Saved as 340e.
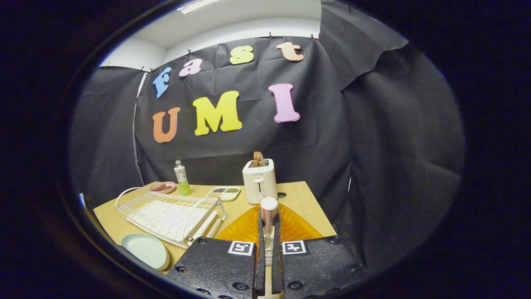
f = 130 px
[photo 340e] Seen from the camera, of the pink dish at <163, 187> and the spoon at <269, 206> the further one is the pink dish.
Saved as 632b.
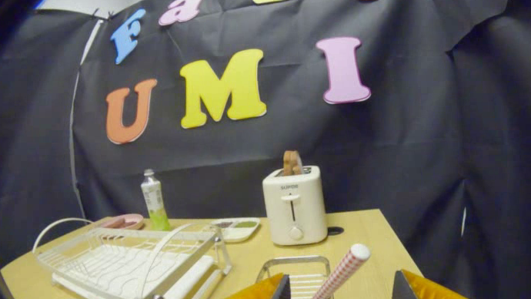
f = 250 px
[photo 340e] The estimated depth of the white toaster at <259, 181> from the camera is 47.9 cm.
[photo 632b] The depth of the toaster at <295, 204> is 49.5 cm.
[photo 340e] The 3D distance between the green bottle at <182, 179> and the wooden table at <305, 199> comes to 63.2 cm.
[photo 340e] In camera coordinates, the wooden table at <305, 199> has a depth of 52.4 cm.
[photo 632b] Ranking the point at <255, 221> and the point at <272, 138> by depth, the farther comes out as the point at <272, 138>.
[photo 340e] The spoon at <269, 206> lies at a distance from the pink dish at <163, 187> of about 91.5 cm.
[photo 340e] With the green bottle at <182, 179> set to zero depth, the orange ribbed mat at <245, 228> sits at -51.1 cm.
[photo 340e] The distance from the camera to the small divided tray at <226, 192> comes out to 63.9 cm.
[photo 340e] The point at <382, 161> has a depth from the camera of 48.1 cm.
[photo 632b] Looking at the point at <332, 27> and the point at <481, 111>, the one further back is the point at <332, 27>.
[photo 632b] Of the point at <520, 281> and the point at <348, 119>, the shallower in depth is the point at <520, 281>.
